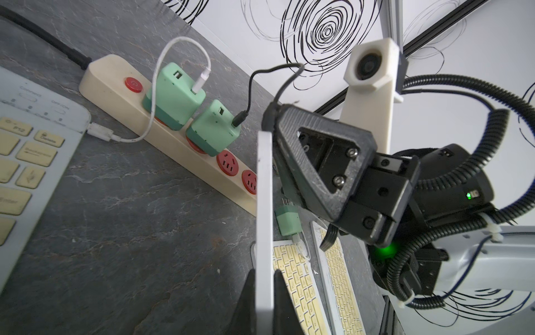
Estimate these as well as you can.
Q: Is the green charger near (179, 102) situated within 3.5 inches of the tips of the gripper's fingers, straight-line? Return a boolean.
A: false
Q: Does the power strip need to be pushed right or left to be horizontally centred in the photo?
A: right
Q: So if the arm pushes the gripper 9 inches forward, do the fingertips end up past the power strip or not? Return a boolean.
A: true
